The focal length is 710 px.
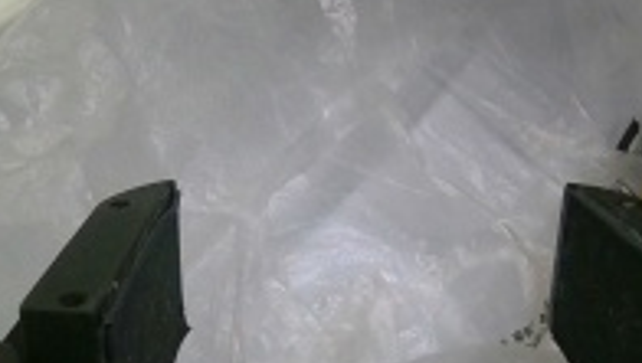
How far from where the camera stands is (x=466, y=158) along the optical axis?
239 millimetres

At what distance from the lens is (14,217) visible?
0.174 m

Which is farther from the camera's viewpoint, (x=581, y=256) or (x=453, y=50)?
(x=453, y=50)

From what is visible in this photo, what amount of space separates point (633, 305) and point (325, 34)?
0.567 feet

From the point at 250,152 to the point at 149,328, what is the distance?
0.127 metres

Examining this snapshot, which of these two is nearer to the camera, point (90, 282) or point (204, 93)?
point (90, 282)

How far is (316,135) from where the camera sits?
8.72 inches

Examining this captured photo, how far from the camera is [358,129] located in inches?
9.00

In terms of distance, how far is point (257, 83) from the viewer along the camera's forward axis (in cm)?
22.3

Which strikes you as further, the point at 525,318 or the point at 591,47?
the point at 591,47

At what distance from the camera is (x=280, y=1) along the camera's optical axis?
9.45 inches

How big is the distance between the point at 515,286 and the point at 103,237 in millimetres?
154

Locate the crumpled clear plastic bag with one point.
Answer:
[391, 129]

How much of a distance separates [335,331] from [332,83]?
3.39 inches

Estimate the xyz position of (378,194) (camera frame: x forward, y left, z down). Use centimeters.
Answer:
(21.7, -1.7, 0.4)

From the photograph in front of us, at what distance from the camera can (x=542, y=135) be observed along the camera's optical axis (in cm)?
25.7

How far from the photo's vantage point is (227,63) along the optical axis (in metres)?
0.221

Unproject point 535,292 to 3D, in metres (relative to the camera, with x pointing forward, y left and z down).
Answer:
(0.214, -0.064, 0.034)
